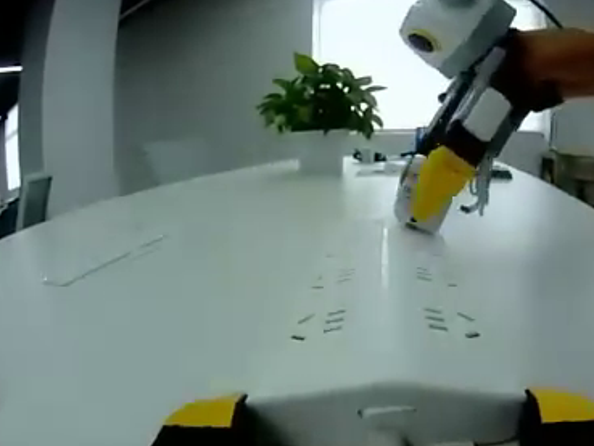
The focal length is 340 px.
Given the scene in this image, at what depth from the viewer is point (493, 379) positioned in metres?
0.082

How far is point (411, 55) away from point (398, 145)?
0.733 m

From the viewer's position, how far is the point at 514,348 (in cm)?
13.3

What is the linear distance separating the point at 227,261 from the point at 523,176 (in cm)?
80.3

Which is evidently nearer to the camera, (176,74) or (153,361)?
(153,361)

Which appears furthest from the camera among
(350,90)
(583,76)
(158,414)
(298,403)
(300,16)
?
(300,16)

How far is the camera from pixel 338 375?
0.092m

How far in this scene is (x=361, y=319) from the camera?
0.119 meters

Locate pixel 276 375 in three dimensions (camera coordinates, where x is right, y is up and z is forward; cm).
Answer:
(-0.9, -5.0, 10.5)

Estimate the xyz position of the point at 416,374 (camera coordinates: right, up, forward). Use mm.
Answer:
(32, -42, 84)

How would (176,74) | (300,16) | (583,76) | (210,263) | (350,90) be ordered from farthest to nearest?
(176,74) > (300,16) > (350,90) > (210,263) > (583,76)

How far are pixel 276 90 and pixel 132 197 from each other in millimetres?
1985

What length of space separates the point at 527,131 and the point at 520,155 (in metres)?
0.192

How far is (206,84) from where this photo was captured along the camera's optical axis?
111.06 inches

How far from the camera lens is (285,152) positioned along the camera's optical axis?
2.682m

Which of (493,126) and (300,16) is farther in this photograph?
(300,16)

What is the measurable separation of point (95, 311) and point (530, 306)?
30.6 cm

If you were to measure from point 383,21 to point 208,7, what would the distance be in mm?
1629

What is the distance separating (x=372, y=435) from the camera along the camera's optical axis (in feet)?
0.281

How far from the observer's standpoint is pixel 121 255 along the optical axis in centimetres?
36.4

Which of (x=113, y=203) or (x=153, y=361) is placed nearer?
(x=153, y=361)

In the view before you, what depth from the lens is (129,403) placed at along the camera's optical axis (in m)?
0.131

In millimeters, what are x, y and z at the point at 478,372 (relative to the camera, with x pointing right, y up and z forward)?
(52, -45, 84)
